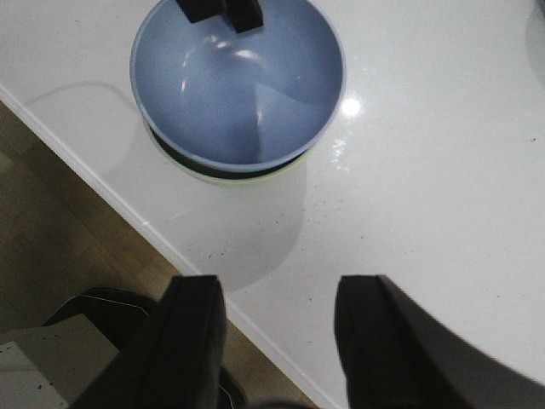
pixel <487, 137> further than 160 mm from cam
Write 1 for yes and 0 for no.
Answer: 1
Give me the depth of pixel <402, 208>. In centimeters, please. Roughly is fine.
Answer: Around 33 cm.
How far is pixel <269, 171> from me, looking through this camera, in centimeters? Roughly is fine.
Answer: Around 28 cm.
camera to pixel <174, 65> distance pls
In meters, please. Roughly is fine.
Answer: Around 0.31 m.
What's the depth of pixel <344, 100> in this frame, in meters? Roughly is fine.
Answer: Around 0.36 m.
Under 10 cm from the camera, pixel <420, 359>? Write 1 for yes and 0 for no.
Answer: 1
